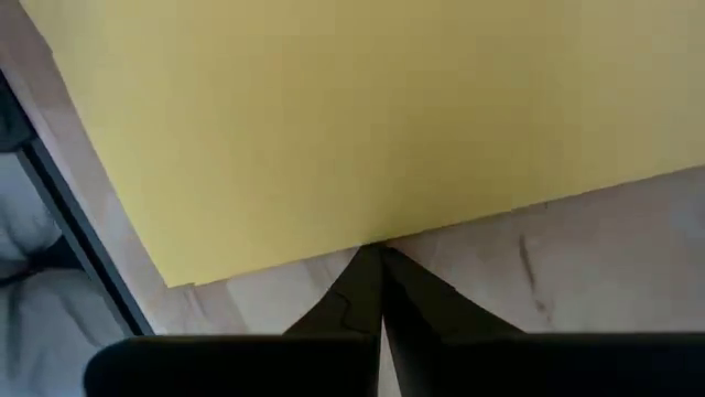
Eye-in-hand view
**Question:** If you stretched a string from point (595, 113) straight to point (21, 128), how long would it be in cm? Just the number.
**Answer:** 16.0

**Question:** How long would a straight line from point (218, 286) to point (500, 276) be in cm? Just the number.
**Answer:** 8.6

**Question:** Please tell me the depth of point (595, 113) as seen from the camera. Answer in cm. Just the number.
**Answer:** 7.9

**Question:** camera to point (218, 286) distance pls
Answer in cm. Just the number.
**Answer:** 11.5

